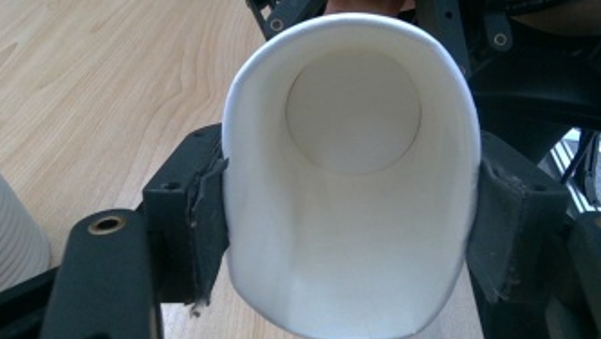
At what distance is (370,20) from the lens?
81 millimetres

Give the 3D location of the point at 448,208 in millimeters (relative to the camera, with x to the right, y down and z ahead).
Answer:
(37, 10, 98)

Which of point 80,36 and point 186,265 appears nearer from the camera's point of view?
point 186,265

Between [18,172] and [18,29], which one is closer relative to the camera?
[18,172]

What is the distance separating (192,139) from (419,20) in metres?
0.12

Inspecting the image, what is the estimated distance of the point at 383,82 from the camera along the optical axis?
0.12 m

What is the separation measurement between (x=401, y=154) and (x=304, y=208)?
0.04 m

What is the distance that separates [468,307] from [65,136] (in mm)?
299

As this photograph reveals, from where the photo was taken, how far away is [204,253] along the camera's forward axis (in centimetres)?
8.4

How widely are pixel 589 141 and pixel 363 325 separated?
49.24 inches

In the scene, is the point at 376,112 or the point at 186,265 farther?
the point at 376,112

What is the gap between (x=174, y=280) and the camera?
3.26 inches

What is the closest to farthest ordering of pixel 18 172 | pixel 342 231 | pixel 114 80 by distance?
pixel 342 231
pixel 18 172
pixel 114 80

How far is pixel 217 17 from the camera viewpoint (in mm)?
425

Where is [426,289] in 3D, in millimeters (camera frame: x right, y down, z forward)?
(32, 30, 97)

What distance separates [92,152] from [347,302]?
0.25 m

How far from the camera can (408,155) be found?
0.436 feet

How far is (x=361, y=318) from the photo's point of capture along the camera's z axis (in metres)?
0.10

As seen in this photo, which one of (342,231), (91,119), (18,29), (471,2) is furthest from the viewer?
(18,29)

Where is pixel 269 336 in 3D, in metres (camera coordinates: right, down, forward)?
(-0.016, 0.089, 0.213)

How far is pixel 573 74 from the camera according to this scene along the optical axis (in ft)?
1.18

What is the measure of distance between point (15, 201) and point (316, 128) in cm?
16.4

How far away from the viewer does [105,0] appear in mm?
423
